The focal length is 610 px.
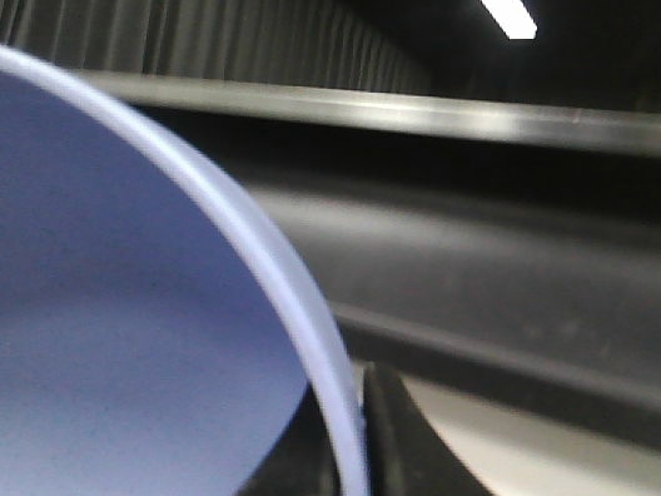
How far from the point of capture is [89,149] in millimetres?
124

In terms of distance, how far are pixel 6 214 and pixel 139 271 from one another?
0.03 m

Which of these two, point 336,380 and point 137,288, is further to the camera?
point 137,288

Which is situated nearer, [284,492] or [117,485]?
[284,492]

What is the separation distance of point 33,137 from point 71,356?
57 millimetres

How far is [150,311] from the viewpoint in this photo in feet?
0.49

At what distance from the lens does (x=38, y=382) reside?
0.507 feet

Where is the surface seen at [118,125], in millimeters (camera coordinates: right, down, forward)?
(-30, -17, 90)

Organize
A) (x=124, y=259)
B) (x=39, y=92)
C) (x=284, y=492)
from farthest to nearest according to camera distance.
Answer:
1. (x=124, y=259)
2. (x=39, y=92)
3. (x=284, y=492)

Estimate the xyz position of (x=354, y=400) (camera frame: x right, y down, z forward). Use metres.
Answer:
(0.004, 0.022, 0.090)

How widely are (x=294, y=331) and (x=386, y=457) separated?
0.069 feet

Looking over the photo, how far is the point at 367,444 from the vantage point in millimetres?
92

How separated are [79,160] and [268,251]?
5.9 centimetres

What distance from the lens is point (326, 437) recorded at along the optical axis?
8.7cm

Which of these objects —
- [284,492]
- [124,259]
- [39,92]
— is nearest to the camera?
[284,492]

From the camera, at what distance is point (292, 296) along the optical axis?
0.09 meters

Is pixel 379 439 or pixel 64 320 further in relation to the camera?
pixel 64 320

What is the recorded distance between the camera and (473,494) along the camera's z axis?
2.85 inches

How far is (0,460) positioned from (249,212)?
10.4cm

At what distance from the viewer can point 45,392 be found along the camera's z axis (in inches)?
6.09

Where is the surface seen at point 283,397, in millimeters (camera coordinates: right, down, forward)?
(-10, 34, 138)

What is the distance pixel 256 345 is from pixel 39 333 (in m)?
0.06

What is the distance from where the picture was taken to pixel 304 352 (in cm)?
8.6
